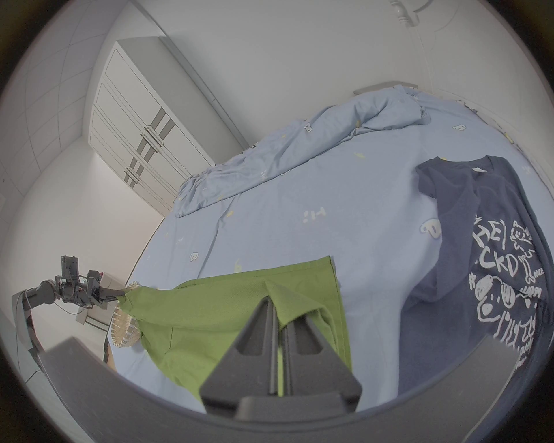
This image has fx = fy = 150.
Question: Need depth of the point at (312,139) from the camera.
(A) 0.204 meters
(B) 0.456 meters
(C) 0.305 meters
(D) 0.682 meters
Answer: (B)

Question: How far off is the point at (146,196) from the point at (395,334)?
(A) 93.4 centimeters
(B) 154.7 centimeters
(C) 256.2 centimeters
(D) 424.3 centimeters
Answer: (C)

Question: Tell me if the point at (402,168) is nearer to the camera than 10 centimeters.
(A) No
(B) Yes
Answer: (A)

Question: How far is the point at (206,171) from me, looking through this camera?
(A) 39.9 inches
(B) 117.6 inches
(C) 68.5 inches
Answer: (A)

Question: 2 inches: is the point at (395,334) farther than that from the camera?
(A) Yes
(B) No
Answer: (A)

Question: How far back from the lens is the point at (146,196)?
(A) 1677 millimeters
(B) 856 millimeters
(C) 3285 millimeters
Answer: (A)

